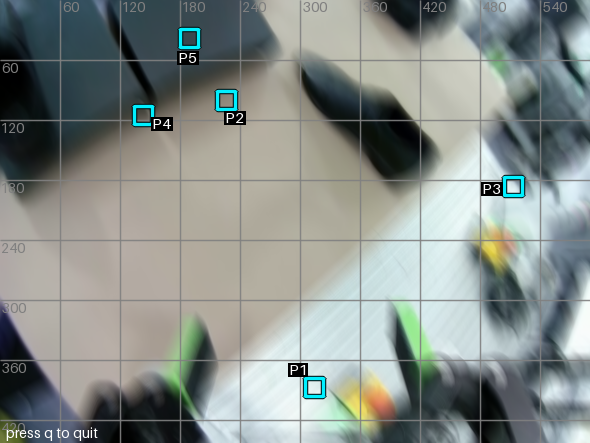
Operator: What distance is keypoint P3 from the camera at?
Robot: approximately 88.0 centimeters
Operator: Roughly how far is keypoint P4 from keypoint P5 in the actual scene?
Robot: approximately 12.9 centimeters
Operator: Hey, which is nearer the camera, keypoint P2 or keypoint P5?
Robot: keypoint P5
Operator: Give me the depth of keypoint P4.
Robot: approximately 43.1 centimeters
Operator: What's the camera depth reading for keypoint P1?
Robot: approximately 56.5 centimeters
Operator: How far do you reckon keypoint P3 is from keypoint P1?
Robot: approximately 82.1 centimeters
